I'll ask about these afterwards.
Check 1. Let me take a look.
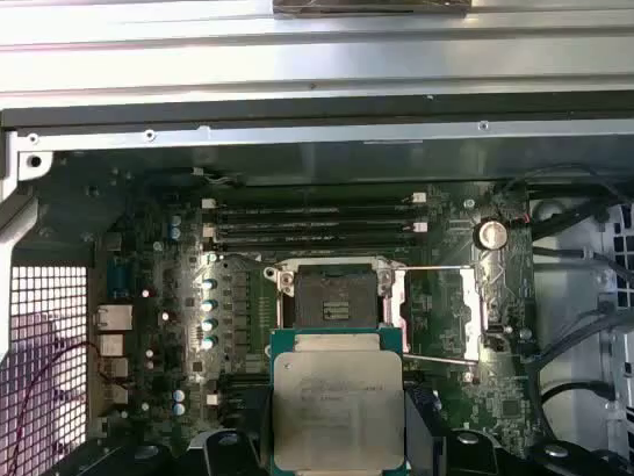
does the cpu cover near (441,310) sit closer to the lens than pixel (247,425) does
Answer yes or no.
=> no
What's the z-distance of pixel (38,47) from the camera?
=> approximately 358 mm
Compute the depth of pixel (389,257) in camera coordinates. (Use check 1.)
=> approximately 334 mm
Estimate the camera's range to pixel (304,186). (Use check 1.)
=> approximately 337 mm
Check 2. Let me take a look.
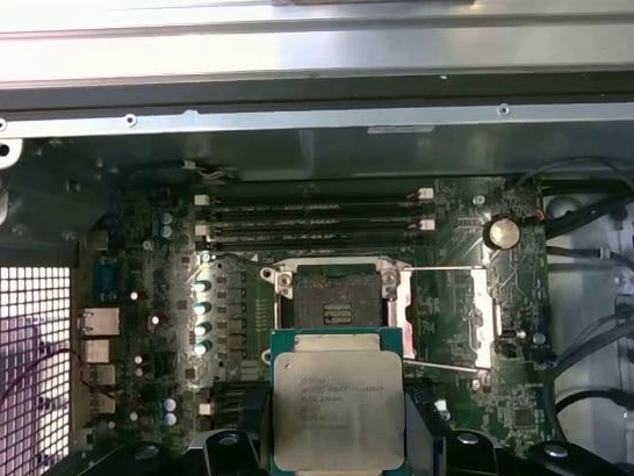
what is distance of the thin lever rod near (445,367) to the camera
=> approximately 310 mm
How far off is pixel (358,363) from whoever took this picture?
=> approximately 154 mm
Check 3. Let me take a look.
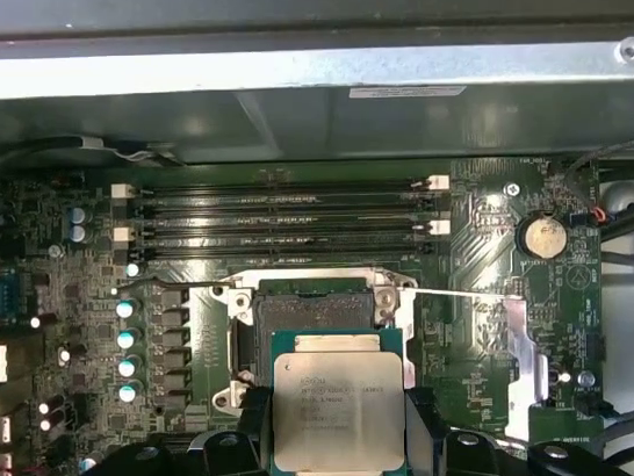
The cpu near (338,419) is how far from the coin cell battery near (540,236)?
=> approximately 137 mm
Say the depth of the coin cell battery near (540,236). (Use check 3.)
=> approximately 223 mm
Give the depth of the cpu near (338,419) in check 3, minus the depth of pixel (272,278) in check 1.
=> -182 mm
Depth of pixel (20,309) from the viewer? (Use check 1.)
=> approximately 230 mm
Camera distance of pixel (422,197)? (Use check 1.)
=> approximately 322 mm
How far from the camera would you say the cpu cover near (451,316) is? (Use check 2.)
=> approximately 312 mm
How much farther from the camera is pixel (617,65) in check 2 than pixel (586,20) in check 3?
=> 261 mm
